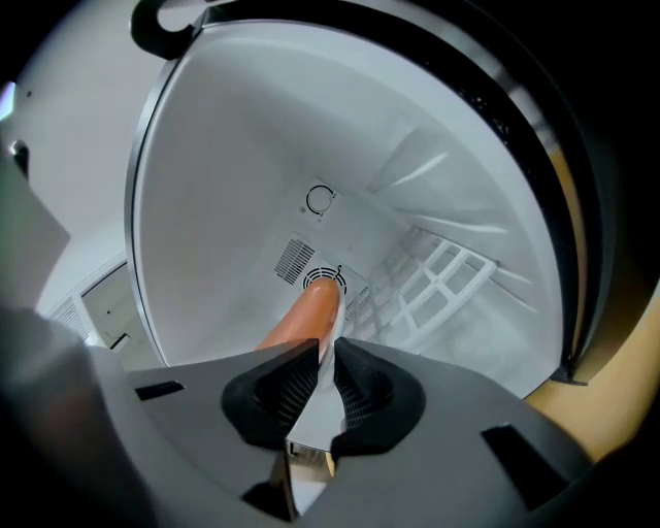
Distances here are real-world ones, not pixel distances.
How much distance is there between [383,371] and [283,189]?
23.8 cm

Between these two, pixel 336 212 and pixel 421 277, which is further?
pixel 336 212

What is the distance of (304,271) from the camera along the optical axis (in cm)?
28.5

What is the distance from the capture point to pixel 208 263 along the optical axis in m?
0.153

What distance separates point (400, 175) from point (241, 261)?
0.246m

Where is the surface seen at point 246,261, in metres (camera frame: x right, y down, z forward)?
(-0.144, -0.001, 0.258)

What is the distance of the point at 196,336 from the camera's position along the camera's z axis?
0.200 m

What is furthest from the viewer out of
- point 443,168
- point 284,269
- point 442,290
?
point 284,269

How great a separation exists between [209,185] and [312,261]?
0.655ft

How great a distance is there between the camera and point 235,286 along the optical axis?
0.266 m

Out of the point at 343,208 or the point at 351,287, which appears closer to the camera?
the point at 343,208

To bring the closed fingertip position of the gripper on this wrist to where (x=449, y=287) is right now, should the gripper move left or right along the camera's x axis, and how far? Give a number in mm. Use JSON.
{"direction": "right", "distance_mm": 96}

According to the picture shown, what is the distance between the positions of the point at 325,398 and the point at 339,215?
0.363m

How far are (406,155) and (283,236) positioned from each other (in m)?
0.241

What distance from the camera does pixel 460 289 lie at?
90 millimetres

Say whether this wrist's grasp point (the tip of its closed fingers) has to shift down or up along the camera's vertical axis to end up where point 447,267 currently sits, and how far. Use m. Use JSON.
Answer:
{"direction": "up", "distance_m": 0.049}

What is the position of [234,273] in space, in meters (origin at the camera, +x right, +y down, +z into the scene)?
(-0.155, 0.020, 0.235)

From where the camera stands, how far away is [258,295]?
12.84 inches

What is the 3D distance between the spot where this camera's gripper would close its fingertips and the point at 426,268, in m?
0.112

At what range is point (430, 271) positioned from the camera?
124 millimetres

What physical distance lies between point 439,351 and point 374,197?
0.308m

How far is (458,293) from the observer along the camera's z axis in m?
0.088

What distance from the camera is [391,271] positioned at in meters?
0.200

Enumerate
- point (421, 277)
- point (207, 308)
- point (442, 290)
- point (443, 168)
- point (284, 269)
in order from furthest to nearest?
point (284, 269), point (207, 308), point (421, 277), point (442, 290), point (443, 168)

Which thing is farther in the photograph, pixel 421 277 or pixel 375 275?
pixel 375 275

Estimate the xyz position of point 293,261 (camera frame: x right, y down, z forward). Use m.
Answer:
(-0.065, -0.001, 0.282)

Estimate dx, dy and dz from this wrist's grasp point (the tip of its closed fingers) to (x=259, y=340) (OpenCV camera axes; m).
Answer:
(-0.142, 0.117, 0.192)
